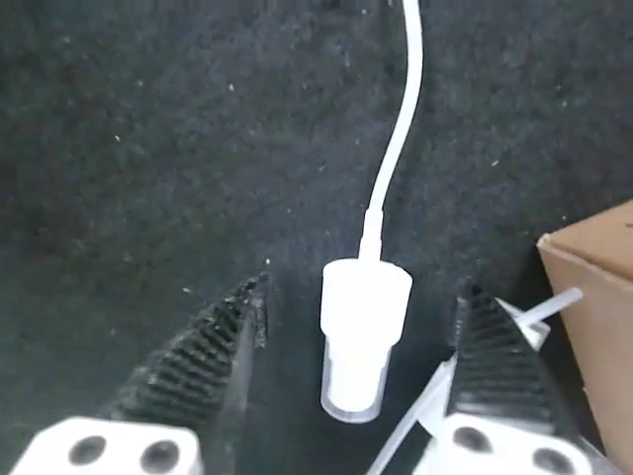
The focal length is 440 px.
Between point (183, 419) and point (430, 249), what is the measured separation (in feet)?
0.304

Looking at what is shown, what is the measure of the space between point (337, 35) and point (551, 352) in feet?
0.416

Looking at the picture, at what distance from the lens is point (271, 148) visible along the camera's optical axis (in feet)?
0.462

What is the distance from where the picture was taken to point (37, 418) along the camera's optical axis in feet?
0.517

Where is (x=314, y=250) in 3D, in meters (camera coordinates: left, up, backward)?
(0.004, -0.004, -0.147)

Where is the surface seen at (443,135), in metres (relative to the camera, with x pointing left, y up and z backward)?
(-0.037, 0.032, -0.140)

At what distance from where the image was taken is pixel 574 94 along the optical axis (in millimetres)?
139

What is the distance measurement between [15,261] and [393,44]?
139 mm

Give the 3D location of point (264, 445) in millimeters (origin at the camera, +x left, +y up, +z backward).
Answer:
(22, -75, -161)

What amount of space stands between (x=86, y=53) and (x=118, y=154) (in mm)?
31

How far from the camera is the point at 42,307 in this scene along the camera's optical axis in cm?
15.0

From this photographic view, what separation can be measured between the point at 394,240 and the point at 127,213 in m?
0.087

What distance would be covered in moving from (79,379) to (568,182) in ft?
0.580

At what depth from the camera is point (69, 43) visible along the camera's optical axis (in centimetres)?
13.3

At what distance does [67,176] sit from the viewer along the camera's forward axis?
0.465ft

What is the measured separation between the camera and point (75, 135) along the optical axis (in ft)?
0.457

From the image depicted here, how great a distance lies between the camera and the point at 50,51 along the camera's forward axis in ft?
0.439

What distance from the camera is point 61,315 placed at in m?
0.150
